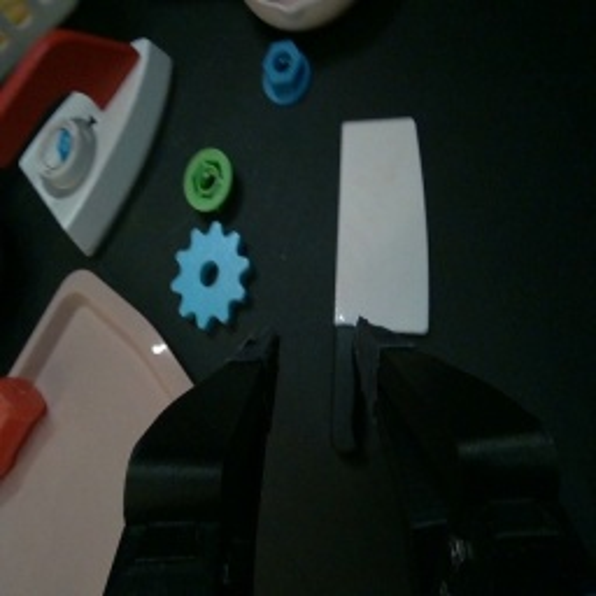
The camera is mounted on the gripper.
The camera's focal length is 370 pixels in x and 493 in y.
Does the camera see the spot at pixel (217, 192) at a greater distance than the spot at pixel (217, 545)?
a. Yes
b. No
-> a
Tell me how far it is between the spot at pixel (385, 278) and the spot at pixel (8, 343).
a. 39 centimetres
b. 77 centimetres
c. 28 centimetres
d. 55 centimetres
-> c
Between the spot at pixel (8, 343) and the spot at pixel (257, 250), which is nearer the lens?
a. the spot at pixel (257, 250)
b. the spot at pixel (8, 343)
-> a
